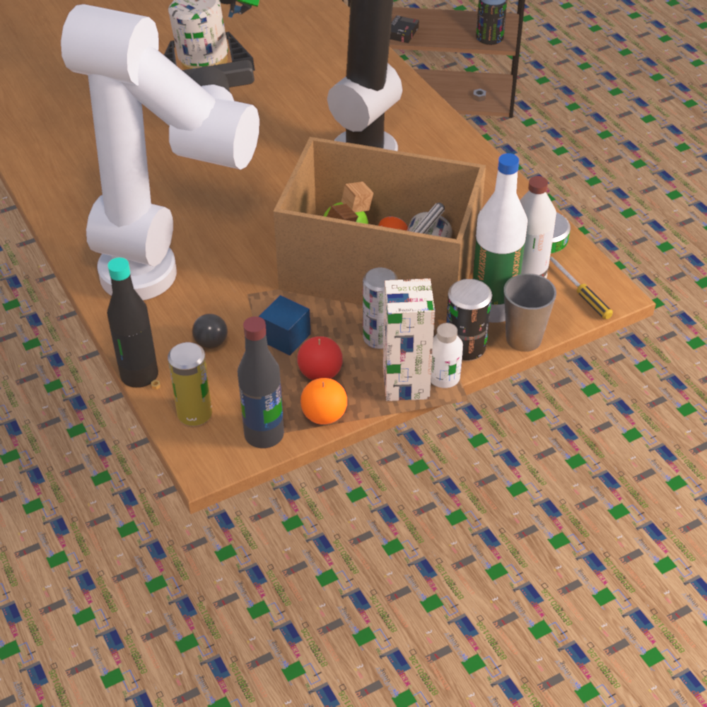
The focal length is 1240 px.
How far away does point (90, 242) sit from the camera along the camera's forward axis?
6.580ft

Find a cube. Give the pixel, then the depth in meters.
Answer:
(286, 324), 1.935 meters

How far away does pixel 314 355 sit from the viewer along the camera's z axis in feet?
6.190

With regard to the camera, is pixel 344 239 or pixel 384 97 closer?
pixel 344 239

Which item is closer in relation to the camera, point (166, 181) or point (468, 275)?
point (468, 275)

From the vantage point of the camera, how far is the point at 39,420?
122.21 inches

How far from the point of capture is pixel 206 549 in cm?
283.4

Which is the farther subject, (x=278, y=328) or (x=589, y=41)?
(x=589, y=41)

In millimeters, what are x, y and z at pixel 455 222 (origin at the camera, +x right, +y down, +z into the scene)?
(174, -224, 2120)

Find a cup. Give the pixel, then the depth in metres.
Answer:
(527, 310), 1.889 metres

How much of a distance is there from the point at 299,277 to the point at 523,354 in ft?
1.269

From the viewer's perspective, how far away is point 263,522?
288.6 cm

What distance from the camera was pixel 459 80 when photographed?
4086mm

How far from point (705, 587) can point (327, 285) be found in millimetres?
1262

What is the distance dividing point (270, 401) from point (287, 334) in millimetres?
193

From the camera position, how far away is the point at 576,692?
2583mm

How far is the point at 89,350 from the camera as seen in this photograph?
10.728 ft

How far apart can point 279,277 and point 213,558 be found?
986mm

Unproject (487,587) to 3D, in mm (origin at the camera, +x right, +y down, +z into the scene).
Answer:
(298, 520, 2761)
